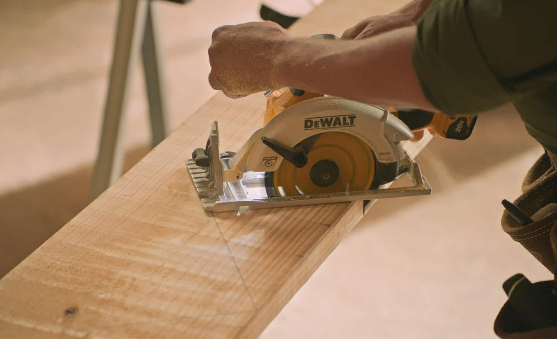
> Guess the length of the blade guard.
Approx. 7.5 in
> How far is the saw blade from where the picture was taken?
Approx. 39.0 in
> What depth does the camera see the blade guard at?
Approx. 37.5 in
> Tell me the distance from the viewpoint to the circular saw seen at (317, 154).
Approx. 38.7 in
